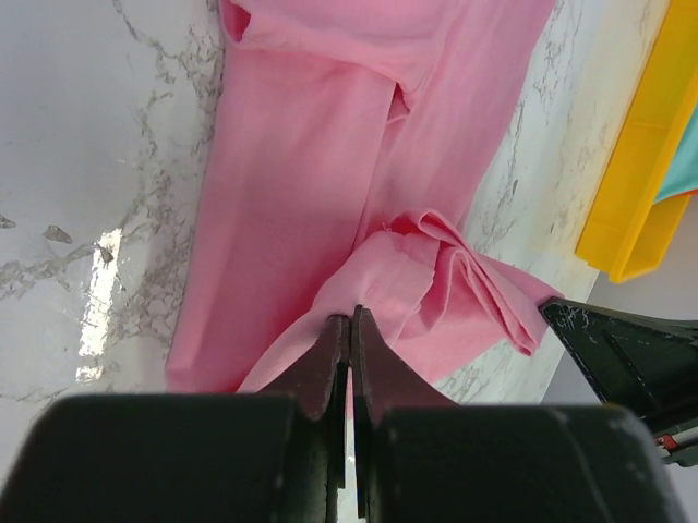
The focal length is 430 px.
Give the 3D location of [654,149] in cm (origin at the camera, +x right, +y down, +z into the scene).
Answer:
(34.1, -12.9, 48.1)

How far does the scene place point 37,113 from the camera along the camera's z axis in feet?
0.44

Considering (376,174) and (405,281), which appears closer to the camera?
(405,281)

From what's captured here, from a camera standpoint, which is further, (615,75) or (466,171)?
(615,75)

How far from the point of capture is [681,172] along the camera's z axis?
58.5cm

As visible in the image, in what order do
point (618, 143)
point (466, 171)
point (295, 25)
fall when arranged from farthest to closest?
point (618, 143) > point (466, 171) > point (295, 25)

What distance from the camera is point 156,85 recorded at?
15.6 cm

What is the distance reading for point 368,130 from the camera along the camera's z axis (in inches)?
8.32

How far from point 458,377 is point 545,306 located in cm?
20.5

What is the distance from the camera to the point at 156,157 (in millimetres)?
165

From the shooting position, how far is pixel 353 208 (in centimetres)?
22.8

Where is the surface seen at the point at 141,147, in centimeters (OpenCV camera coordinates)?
(-8.0, -4.4, 16.0)

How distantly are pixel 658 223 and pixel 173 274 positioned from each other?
29.08 inches

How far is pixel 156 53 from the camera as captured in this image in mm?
152

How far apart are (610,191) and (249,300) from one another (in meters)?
0.49

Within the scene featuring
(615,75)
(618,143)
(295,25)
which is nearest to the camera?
(295,25)

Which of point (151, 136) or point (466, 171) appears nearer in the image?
point (151, 136)

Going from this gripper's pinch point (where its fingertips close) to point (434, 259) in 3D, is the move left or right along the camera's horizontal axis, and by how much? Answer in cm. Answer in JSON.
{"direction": "right", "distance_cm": 4.0}

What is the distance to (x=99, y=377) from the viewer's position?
182mm

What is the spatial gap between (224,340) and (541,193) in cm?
34.4

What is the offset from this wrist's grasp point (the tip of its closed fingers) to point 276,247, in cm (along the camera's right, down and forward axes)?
(-3.7, -2.6, 6.2)

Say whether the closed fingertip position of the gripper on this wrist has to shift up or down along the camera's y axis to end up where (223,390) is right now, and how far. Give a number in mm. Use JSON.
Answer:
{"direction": "down", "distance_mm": 48}

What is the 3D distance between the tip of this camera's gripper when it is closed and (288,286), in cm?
8.2

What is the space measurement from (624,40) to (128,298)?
501 millimetres

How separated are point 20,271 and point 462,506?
0.17 meters

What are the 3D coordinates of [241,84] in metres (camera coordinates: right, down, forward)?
(-0.047, -0.073, 0.174)

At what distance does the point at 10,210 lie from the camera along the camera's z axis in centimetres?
14.0
